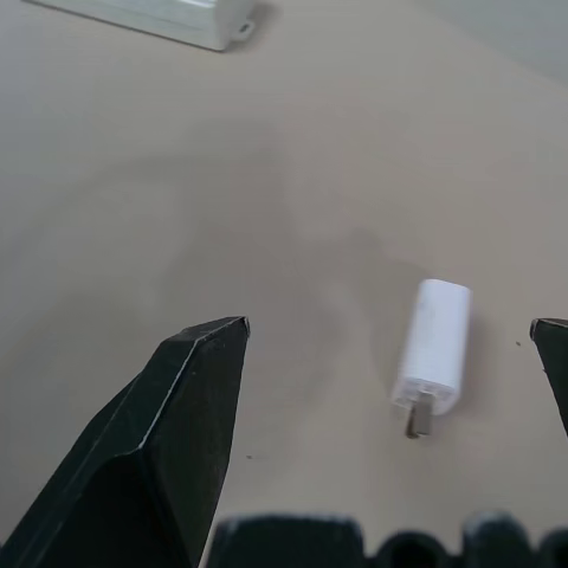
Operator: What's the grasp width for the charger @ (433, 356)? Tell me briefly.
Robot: Close to 0.9 inches.
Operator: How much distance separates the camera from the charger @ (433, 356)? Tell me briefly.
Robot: It's roughly 6.8 inches from the lens.
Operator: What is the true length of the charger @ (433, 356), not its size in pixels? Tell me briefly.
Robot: Roughly 2.4 inches at its longest.
